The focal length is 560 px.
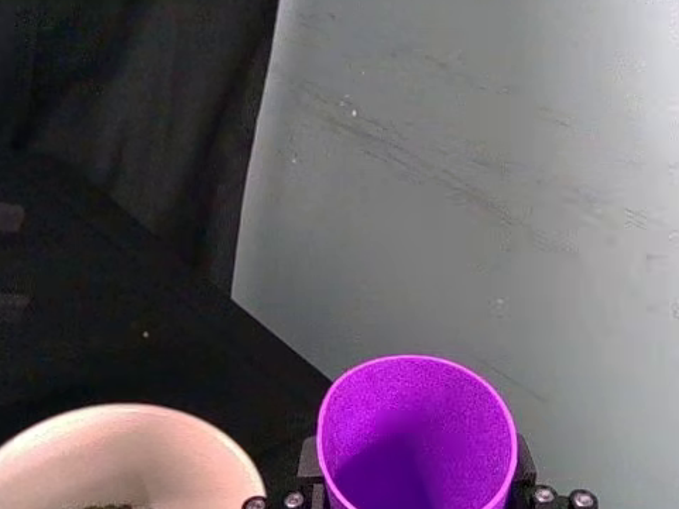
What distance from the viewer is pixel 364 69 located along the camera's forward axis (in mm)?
815

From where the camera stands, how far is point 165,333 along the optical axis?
1.706ft

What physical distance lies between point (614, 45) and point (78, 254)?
2.057ft

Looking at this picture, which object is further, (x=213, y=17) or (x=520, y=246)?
(x=213, y=17)

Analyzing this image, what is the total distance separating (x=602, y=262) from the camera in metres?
0.637

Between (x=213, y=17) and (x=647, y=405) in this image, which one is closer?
(x=647, y=405)

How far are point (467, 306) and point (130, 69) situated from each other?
1.981 feet

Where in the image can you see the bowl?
(109, 444)

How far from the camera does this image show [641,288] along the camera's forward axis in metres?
0.613

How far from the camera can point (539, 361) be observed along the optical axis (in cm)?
70.1

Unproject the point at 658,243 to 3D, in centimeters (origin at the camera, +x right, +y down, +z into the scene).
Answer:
(35.5, -1.3, 59.5)

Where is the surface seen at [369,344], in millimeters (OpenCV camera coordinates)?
(48, 142, 876)

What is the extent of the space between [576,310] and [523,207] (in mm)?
143

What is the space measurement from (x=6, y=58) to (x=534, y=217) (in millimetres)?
712

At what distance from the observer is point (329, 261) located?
90.5cm

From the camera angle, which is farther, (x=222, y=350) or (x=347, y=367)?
(x=347, y=367)

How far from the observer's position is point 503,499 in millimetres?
129

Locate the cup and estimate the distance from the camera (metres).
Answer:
[415, 457], 0.168 metres

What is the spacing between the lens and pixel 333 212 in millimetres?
885
